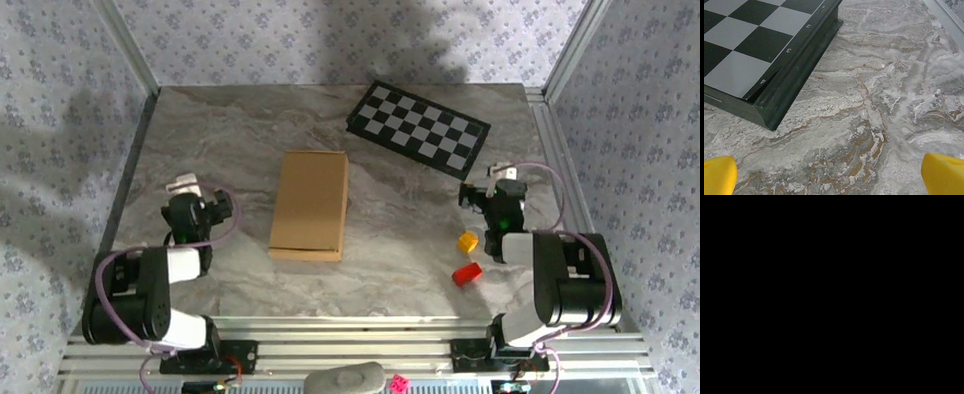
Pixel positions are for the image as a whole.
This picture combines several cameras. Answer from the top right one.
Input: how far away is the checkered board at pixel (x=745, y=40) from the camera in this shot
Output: Approximately 17.1 centimetres.
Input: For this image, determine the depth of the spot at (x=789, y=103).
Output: Approximately 17.6 centimetres.
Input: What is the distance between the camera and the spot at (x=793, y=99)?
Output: Approximately 18.1 centimetres.
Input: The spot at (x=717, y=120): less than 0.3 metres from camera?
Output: Yes.
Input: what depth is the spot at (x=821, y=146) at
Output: Approximately 16.0 centimetres.
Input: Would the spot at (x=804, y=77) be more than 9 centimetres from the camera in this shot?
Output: Yes.
